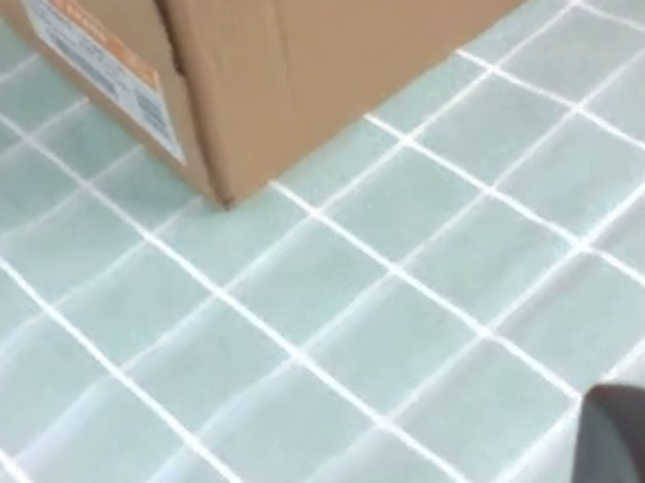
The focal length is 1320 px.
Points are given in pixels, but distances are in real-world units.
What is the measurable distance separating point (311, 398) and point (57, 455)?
0.081 meters

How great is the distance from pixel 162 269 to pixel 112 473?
76mm

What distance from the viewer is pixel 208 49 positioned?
1.340ft

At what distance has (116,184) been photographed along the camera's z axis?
0.470m

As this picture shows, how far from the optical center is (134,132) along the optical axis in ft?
1.566

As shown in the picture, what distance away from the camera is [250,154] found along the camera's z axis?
1.467 ft

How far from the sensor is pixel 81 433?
1.351 feet

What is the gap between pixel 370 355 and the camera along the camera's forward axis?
411mm

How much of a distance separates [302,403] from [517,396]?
0.063 meters

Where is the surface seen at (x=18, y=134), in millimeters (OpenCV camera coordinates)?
(-116, -41, 496)

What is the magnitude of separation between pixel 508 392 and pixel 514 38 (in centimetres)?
14.5

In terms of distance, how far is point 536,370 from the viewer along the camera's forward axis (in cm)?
39.9

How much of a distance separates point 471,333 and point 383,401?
0.034 metres

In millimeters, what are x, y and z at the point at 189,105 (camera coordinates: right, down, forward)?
(-42, -43, 415)

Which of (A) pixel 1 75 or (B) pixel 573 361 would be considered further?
(A) pixel 1 75

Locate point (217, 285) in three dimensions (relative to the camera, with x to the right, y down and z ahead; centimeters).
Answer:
(-3.5, 1.5, 43.8)

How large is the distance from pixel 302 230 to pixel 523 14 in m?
0.120

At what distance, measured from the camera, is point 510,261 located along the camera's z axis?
424 mm

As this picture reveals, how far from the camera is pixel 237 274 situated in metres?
0.439

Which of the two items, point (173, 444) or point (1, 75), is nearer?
point (173, 444)
